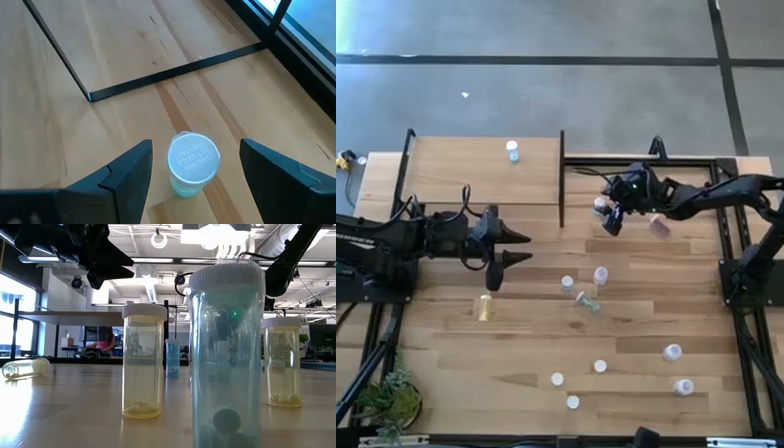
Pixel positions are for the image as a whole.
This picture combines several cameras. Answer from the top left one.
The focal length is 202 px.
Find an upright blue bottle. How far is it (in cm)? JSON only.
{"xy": [191, 163], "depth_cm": 9.7}
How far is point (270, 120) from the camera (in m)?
0.184
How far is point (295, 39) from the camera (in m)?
0.215
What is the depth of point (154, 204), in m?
0.144
